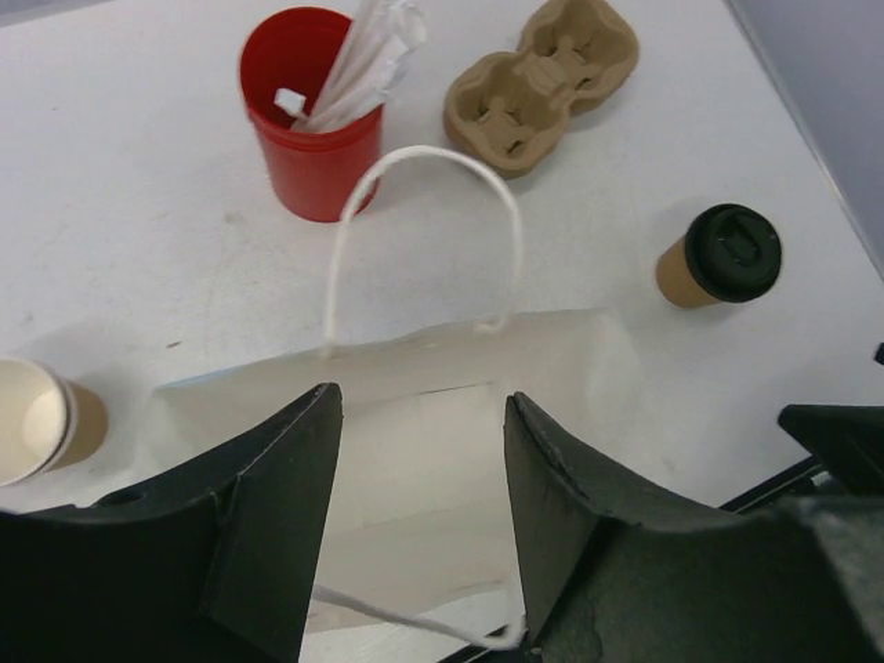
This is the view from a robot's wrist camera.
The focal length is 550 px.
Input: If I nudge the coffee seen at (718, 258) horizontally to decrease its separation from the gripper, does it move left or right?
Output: left
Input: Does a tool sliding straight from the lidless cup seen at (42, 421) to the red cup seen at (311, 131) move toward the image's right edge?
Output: yes
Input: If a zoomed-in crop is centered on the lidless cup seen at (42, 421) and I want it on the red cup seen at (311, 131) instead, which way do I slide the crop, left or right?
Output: right
